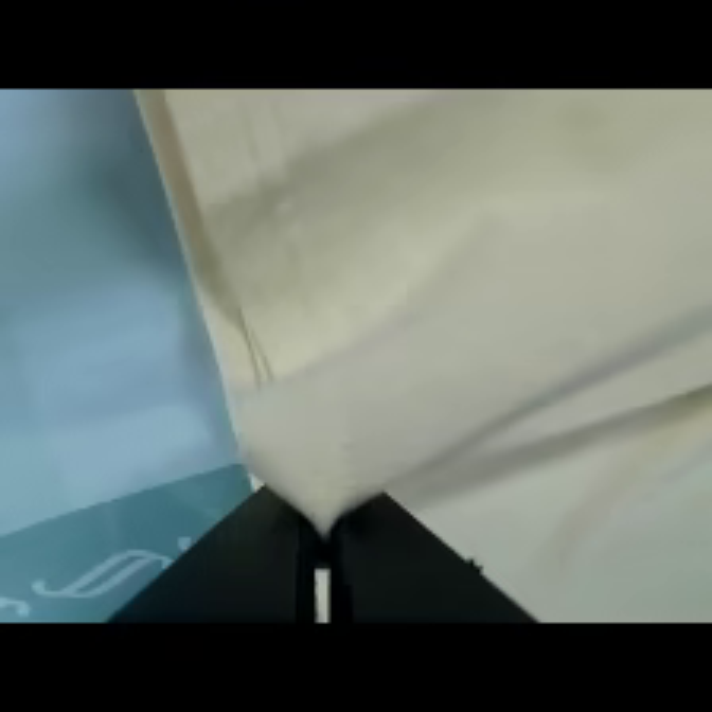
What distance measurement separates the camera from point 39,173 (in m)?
0.152

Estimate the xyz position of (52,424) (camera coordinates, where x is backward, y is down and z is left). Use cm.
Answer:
(-17.2, 1.3, 6.3)

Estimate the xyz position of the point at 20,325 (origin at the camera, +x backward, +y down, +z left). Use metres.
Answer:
(-0.162, -0.009, 0.066)

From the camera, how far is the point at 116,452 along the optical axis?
6.95 inches

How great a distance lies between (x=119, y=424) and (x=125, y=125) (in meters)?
0.066

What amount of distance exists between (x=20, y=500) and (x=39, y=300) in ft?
0.159

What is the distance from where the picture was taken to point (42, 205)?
0.508 ft

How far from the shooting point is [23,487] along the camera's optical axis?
0.576 ft

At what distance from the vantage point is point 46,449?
174 mm

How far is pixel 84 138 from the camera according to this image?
15.2 cm

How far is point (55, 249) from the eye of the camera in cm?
15.8

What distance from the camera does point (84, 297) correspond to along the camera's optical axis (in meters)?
0.163

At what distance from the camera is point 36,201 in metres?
0.154

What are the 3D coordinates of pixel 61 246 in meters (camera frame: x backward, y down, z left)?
(-0.158, -0.025, 0.056)

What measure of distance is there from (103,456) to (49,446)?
0.012 metres
